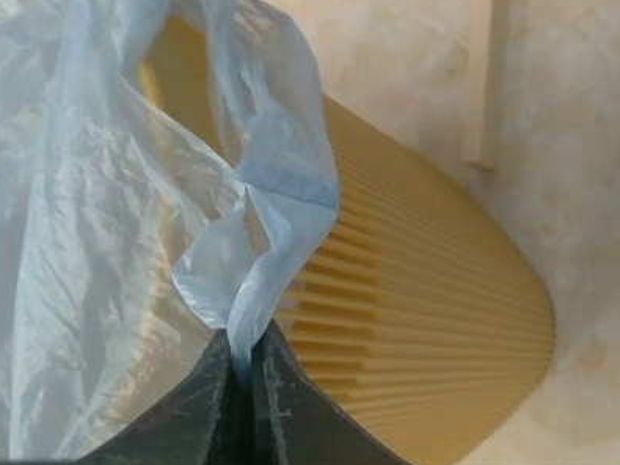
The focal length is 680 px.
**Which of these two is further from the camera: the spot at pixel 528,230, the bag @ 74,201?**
The spot at pixel 528,230

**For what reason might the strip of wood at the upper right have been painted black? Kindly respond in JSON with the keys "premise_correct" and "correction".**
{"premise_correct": false, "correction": "The strip at the upper right is not black; it is a pale tan colour."}

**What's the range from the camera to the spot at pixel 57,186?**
7.3 inches

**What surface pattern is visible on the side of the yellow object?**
Narrow parallel ridges and slots

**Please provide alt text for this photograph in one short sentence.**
A translucent plastic bag hangs over a ribbed yellow container, with dark gripper fingers at the bottom edge.

